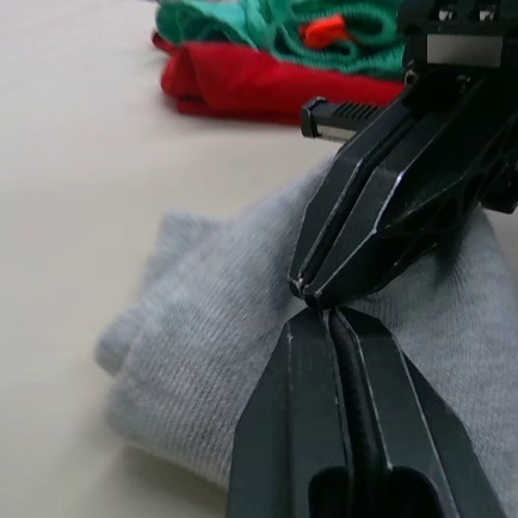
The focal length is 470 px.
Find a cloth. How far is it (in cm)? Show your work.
Location: (221, 80)
Endpoints: (271, 120), (278, 61)
Size in pixels = sqrt((278 - 271)^2 + (120 - 61)^2) = 59 px
Real size ≈ 3.3 cm
Depth = focal length * real size / size in pixels = 470 * 3.3 / 59 = 26.3 cm
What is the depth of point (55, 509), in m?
0.10
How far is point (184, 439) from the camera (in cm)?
9.0
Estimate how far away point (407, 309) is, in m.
0.11
